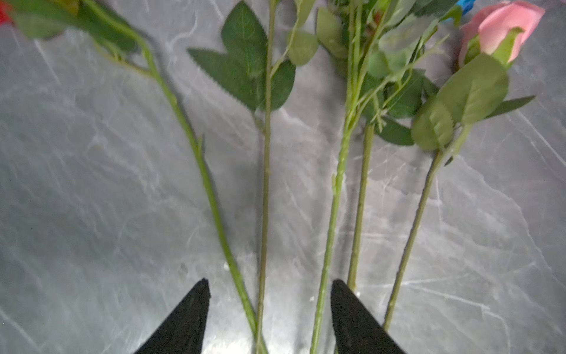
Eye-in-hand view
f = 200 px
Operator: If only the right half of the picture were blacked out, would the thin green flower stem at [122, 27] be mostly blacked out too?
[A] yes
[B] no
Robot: [B] no
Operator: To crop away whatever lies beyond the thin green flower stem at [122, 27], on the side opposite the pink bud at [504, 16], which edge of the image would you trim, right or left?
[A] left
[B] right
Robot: [A] left
